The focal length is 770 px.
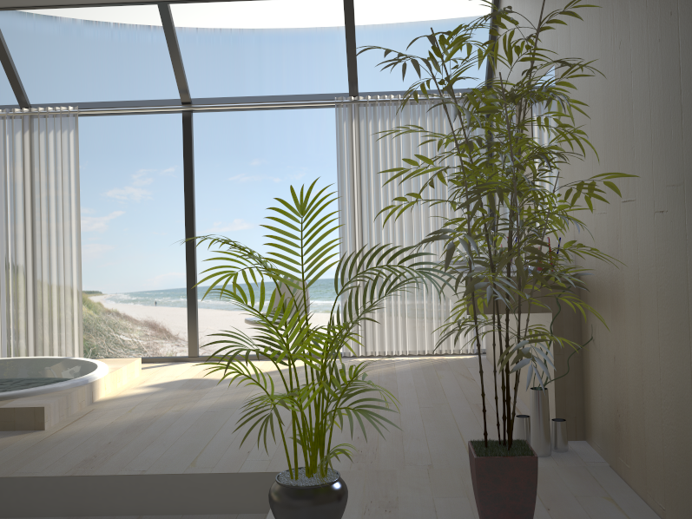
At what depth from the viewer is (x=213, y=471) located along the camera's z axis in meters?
3.33

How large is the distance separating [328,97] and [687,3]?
4.19m

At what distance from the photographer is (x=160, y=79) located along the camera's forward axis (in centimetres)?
1604

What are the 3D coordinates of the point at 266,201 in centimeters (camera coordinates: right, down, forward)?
(-172, -125, 1651)

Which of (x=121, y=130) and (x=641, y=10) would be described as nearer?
(x=641, y=10)

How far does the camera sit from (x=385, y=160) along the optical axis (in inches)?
239

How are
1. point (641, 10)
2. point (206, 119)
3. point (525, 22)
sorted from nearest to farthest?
point (641, 10) < point (525, 22) < point (206, 119)

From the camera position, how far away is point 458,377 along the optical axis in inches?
208

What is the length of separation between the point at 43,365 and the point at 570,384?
389cm

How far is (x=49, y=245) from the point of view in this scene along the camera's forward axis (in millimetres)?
6259

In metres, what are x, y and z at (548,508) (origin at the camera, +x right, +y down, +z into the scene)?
(0.72, 0.88, 2.76)

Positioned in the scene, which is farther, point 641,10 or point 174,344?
point 174,344

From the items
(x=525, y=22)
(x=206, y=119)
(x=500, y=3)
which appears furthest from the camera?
(x=206, y=119)

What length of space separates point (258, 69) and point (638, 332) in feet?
48.0

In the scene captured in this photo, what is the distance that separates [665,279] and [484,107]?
2.77ft

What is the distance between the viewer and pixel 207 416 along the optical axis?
4368mm

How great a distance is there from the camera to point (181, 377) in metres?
5.60

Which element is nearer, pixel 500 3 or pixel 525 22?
pixel 525 22

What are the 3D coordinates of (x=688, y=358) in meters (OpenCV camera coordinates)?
(1.04, 0.30, 2.34)

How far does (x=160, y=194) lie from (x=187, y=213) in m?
10.2

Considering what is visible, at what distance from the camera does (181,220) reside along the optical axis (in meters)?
16.2

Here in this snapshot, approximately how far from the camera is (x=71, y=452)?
370 cm

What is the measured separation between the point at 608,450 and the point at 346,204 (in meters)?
3.31
